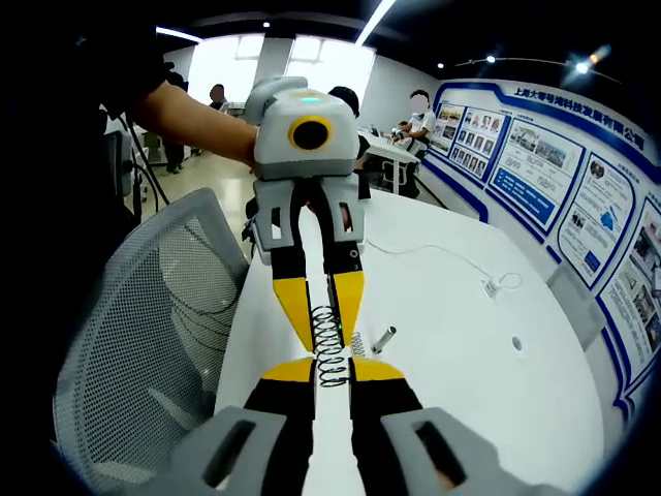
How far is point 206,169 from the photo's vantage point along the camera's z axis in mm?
2548

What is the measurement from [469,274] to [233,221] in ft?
5.987

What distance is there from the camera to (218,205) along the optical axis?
30.5cm

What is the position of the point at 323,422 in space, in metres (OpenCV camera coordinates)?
(-0.013, 0.198, 0.204)

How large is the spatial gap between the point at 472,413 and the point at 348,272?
328 millimetres

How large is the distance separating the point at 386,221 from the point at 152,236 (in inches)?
23.10

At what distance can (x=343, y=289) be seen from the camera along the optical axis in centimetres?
14.1

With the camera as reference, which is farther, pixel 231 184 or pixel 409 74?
pixel 409 74

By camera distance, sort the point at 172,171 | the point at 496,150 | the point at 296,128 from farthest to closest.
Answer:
the point at 172,171
the point at 496,150
the point at 296,128

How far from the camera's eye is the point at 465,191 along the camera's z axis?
9.091 ft

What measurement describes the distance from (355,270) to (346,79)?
4.729m

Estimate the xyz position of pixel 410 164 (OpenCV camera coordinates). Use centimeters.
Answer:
(89.9, -107.4, 230.8)

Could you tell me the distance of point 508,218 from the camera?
192.4cm

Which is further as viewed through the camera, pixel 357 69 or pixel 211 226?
pixel 357 69

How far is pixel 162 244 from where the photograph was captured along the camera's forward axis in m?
0.213

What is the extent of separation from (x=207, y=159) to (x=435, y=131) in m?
4.294

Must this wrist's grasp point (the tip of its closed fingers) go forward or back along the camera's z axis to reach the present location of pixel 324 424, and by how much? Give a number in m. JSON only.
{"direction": "forward", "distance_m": 0.077}

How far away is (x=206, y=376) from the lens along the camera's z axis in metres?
0.249

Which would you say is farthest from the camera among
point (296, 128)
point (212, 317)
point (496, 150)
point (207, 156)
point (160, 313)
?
point (207, 156)

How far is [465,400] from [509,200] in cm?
264.2

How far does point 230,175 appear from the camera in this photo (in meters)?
2.530

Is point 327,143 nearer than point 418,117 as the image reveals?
Yes

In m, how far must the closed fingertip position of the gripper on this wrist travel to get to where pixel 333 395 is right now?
0.159

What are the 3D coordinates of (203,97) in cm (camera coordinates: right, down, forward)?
(-278.7, -337.5, 309.2)

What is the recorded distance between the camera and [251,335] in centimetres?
27.5

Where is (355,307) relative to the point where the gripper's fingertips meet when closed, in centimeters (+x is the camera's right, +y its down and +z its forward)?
(1.0, -2.8, 1.5)

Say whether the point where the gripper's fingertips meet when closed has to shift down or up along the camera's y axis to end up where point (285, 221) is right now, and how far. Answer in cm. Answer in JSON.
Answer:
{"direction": "up", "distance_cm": 8.6}
